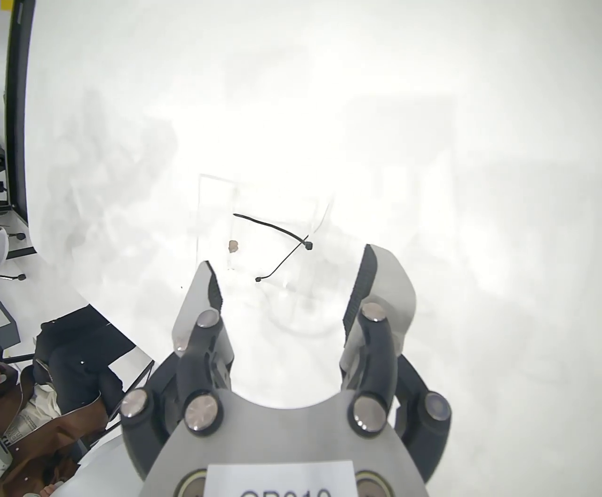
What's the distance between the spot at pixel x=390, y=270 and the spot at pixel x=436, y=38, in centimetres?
Roughly 15.2 centimetres.

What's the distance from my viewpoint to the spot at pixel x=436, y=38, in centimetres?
Roughly 12.8 centimetres.

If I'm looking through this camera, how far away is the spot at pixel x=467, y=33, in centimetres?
Its depth is about 12.2 centimetres.

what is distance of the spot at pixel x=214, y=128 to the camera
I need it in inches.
7.7 inches or so.

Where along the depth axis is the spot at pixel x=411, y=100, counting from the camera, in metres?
It's roughly 0.142 metres from the lens.

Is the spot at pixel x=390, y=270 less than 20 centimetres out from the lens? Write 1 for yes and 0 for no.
1

